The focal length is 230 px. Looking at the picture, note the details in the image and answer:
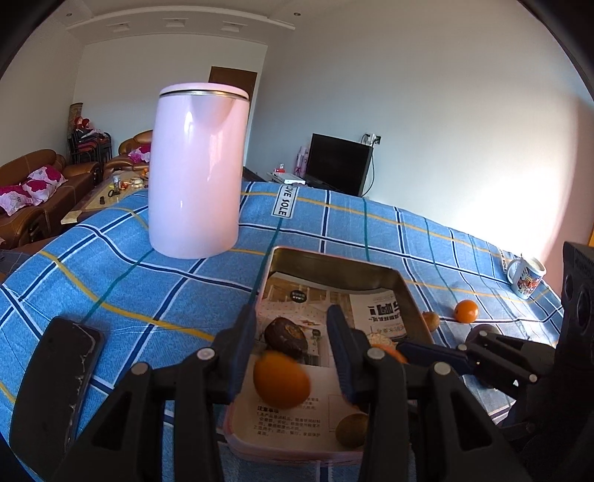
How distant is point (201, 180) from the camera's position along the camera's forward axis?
23.6 cm

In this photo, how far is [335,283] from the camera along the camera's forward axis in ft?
0.868

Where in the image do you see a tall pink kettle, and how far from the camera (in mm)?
[197,171], 229 mm

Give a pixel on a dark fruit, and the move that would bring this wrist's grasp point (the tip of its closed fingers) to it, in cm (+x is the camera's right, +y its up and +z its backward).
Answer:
(286, 333), offset (-0.3, -2.5, -3.4)

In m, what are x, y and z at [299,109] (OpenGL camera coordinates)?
(0.108, 1.815, -2.439)

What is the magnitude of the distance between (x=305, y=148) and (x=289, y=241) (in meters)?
2.213

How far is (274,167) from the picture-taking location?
10.357 ft

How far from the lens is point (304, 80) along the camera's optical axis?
88.49 inches

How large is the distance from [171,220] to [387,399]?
0.898 feet

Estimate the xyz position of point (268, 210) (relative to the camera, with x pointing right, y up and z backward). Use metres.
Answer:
(-0.039, 0.078, -0.400)

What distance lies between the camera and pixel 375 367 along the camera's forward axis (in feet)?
0.228

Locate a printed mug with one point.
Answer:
(525, 276)

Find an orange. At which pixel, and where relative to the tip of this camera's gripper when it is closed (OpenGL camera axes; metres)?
(281, 379), offset (-0.005, -0.041, 0.008)

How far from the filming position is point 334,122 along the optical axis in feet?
6.396

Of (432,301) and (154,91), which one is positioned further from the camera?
(154,91)

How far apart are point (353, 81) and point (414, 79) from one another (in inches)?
27.09

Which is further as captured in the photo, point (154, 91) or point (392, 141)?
point (154, 91)

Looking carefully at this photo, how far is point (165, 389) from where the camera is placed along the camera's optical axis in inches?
2.42

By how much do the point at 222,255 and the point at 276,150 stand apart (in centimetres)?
316.9

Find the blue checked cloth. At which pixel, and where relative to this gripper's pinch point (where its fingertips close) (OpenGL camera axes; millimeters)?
(111, 282), offset (-198, 3, -63)

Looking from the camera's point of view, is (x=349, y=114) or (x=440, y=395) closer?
(x=440, y=395)

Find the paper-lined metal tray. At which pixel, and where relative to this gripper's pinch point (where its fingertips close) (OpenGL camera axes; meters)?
(334, 267), offset (0.050, 0.019, -0.124)

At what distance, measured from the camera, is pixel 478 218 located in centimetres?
99.3
